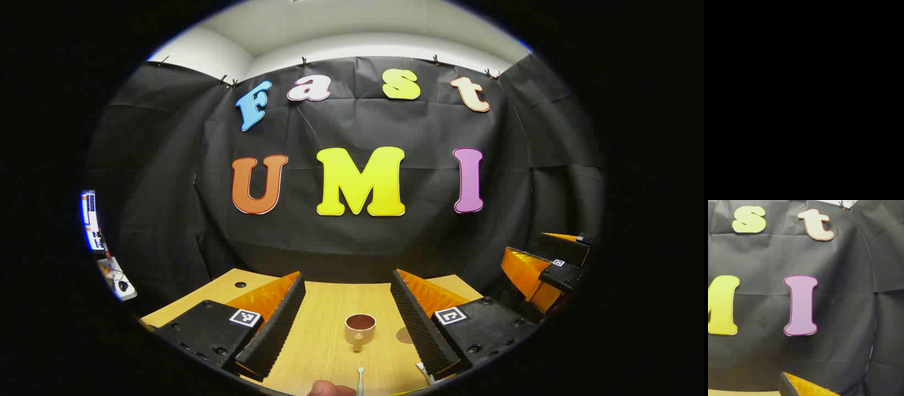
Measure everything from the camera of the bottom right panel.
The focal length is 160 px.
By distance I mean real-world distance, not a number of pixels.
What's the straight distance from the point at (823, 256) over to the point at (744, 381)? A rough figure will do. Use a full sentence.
From the point at (823, 256) to the point at (744, 381) it is 82 cm.
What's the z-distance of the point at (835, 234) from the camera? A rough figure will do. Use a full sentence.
From where the picture was taken, the point at (835, 234) is about 89 cm away.
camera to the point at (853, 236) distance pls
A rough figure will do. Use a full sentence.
The estimated depth of the point at (853, 236) from the camera is 94 cm.
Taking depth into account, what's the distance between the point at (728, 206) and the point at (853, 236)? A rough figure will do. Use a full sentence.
As the crow flies, the point at (728, 206) to the point at (853, 236) is 85 cm.
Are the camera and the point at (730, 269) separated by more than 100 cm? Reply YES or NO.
NO
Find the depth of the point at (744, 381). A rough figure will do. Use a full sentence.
From where the picture was taken, the point at (744, 381) is about 58 cm away.
